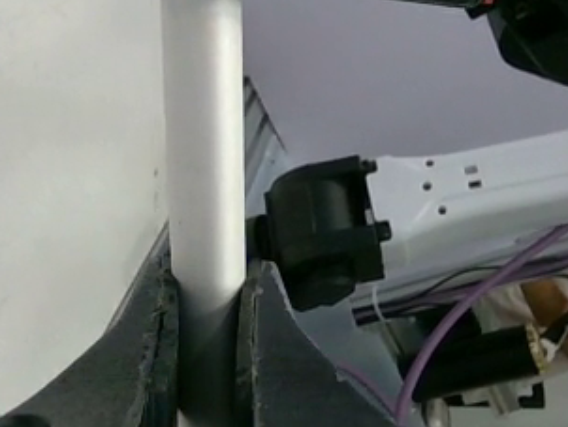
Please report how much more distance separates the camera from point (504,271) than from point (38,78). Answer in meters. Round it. 0.27 meters
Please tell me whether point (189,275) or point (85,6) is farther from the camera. point (85,6)
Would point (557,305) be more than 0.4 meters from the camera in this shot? yep
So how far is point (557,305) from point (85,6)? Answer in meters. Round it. 0.68 meters
